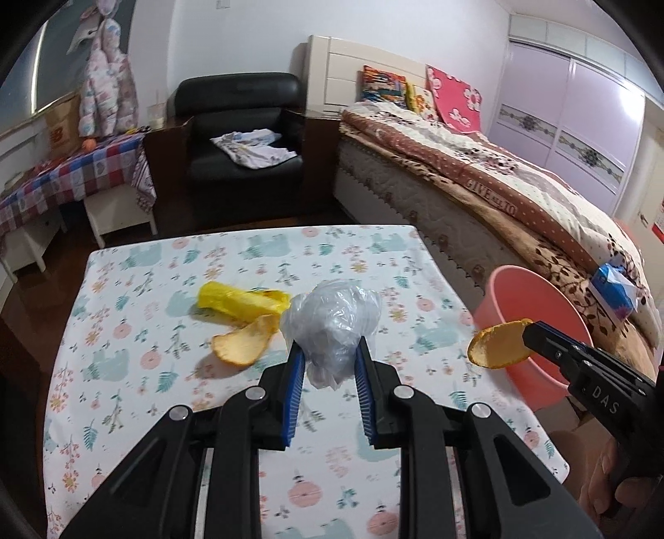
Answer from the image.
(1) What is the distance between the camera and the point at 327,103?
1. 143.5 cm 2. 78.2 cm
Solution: 1.
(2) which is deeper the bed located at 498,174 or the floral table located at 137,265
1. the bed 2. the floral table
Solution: 1.
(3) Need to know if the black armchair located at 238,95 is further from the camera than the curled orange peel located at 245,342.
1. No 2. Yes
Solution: 2.
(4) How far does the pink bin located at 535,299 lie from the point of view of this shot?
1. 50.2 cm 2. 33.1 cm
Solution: 2.
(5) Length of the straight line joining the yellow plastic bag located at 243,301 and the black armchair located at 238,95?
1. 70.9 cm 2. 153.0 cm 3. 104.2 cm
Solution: 2.
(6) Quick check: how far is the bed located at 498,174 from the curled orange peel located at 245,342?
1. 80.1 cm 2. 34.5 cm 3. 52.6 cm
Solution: 1.
